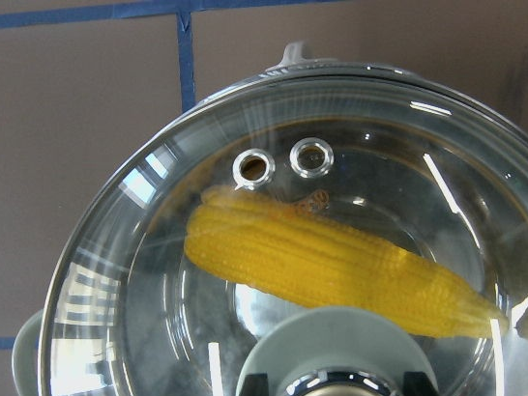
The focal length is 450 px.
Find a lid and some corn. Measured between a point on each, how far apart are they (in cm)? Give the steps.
Lid: pixel (135, 289), depth ≈ 22.5 cm
Corn: pixel (318, 266), depth ≈ 22.5 cm
Difference in the image plane ≈ 9.3 cm
Depth difference = 22.5 − 22.5 = 0.0 cm
Straight-line distance = √(difference in the image plane² + depth difference²) = √(9.3² + 0.0²) = 9.3 cm
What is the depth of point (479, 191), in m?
0.21
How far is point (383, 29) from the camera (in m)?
0.30
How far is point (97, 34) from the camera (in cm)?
31.2
